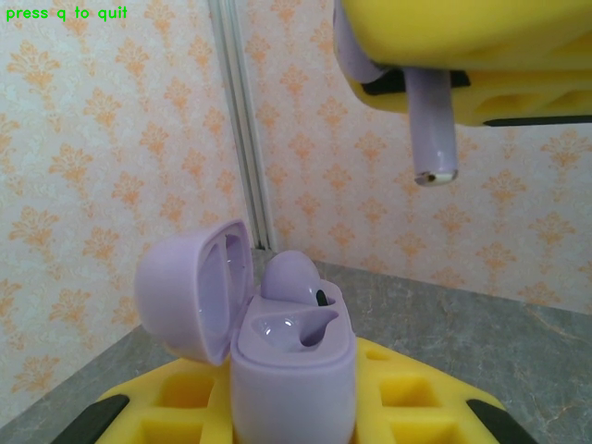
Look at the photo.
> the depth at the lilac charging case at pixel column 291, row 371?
5.8cm
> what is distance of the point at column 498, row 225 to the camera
58.3cm
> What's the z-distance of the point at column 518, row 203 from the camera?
55.5cm
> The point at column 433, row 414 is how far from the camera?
6.4cm
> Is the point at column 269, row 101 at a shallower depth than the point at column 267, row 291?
No
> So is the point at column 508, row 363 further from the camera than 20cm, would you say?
Yes
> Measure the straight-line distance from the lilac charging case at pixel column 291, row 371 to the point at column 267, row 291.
3.1cm
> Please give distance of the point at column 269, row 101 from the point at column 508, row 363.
58.1cm
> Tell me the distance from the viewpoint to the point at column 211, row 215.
73.4cm
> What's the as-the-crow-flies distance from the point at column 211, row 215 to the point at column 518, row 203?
54.1cm
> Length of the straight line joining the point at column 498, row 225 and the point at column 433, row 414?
60.4cm
